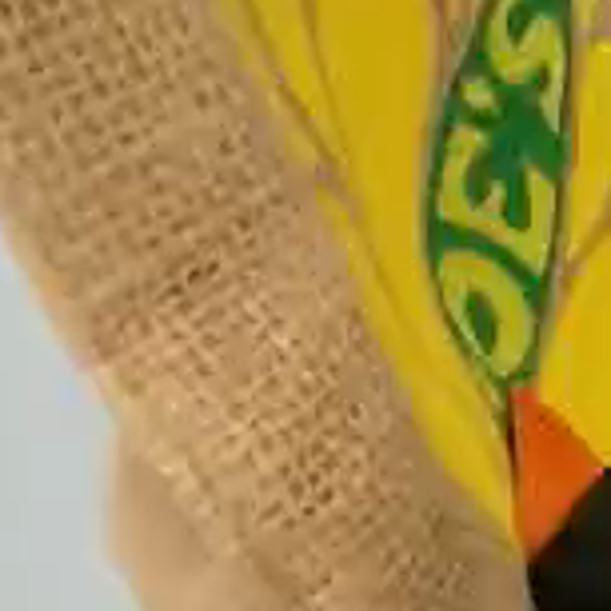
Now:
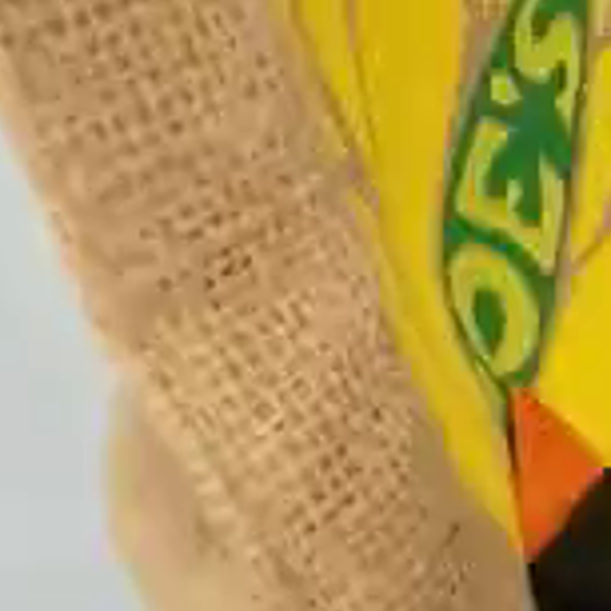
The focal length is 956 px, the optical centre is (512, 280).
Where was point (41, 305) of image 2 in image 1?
[87, 610]
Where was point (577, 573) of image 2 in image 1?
on the gripper
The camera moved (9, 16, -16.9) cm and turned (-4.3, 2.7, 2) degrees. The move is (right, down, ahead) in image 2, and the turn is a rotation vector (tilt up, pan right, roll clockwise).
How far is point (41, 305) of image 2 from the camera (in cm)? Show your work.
Match in image 1: (87, 610)
Lens distortion: small
Without the rotation = (87, 610) rotated by (4.3, -2.7, -2) degrees = (53, 553)
Parallax in y = 553 − 305 = 248 px
Pixels from centre = 553 − 280 = 273 px
Depth = (focal length × move down − pixels from centre × move ahead) / parallax = (956 × 16 − 273 × (-16.9)) / 248 = (15296 − (-4613.7)) / 248 = 19909.7 / 248 = 80.3 cm
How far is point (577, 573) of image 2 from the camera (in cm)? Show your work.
Match in image 1: it moves with the camera, so can't triangulate
Estimated depth ≈ 14.3 cm
